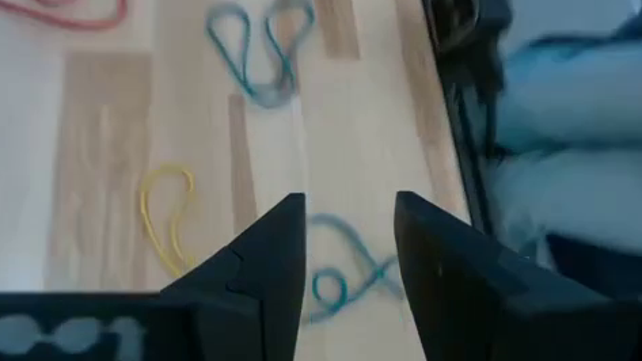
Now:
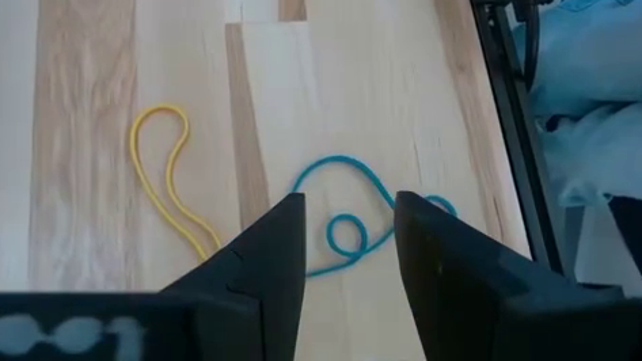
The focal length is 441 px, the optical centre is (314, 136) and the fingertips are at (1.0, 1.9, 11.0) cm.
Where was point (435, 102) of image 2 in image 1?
[409, 171]
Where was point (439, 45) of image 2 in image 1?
[412, 123]
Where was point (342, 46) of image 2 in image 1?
[330, 119]
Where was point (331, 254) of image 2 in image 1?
[315, 303]
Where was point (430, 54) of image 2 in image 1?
[406, 130]
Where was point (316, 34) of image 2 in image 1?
[308, 107]
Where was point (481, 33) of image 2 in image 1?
[449, 113]
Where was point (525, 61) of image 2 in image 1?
[486, 140]
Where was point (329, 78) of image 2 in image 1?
[318, 146]
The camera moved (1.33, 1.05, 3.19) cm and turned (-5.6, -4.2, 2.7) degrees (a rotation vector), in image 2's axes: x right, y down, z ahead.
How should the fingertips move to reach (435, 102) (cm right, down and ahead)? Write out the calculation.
Same point in image 1: (409, 171)
Lens distortion: small
Without the rotation = (409, 171) rotated by (5.6, 4.2, -2.7) degrees = (444, 123)
Disparity in y = 123 - 102 = 21 px
Pixels from centre = 123 - 136 = -13 px
Depth = (focal length · move down - pixels from centre · move ahead) / disparity = (441 · 1.05 - (-13) · 3.19) / 21 = (463.05 - (-41.47)) / 21 = 504.52 / 21 = 24.0 cm
Right of the camera = (x - centre x) · depth / focal length = (435 - 314) · 24.0 / 441 = 6.6 cm
Down from the camera = (y - centre y) · depth / focal length = (102 - 136) · 24.0 / 441 = -1.9 cm
From the fingertips = (right, down, depth) - fingertips = (6.6, -1.9, 24.0) - (1.0, 1.9, 11.0) = (5.6, -3.8, 13.0) cm
Between the fingers? no
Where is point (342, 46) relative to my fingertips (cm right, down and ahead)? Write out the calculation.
Same point in image 1: (330, 119)
Lens distortion: small
Without the rotation = (330, 119) rotated by (5.6, 4.2, -2.7) degrees = (361, 74)
Disparity in y = 74 - 46 = 28 px
Pixels from centre = 74 - 136 = -62 px
Depth = (focal length · move down - pixels from centre · move ahead) / disparity = (441 · 1.05 - (-62) · 3.19) / 28 = (463.05 - (-197.78)) / 28 = 660.83 / 28 = 23.6 cm
Right of the camera = (x - centre x) · depth / focal length = (342 - 314) · 23.6 / 441 = 1.5 cm
Down from the camera = (y - centre y) · depth / focal length = (46 - 136) · 23.6 / 441 = -4.8 cm
From the fingertips = (right, down, depth) - fingertips = (1.5, -4.8, 23.6) - (1.0, 1.9, 11.0) = (0.5, -6.7, 12.6) cm
Between the fingers? no
